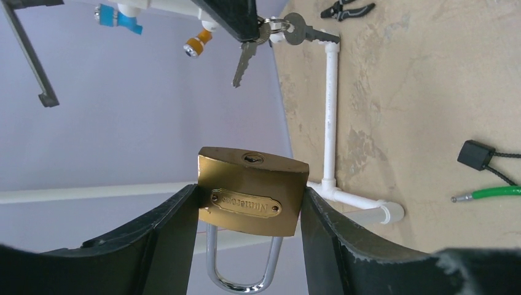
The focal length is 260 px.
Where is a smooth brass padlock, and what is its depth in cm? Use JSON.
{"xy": [252, 181], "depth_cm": 12.9}
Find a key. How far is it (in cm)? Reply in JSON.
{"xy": [303, 33], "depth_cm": 16.6}
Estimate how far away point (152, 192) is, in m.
0.652
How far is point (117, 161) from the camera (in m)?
0.649
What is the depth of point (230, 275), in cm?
69.3
